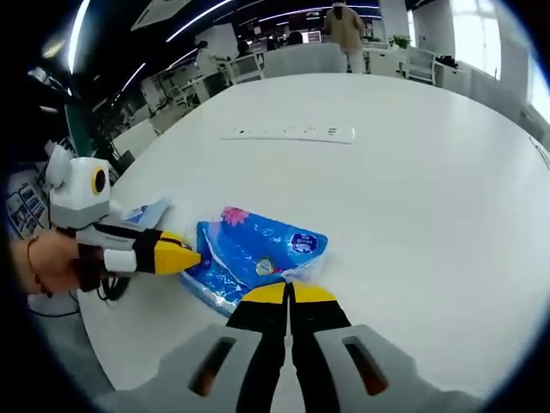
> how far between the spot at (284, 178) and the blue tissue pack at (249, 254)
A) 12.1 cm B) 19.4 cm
A
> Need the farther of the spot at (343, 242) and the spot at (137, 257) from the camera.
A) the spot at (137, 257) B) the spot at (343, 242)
B
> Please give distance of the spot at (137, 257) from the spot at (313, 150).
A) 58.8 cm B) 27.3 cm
B
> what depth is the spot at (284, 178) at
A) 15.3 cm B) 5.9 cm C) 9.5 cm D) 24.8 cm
D
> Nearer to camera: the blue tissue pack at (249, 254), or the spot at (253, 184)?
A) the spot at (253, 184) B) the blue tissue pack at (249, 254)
B
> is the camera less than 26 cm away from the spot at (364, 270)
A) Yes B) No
A
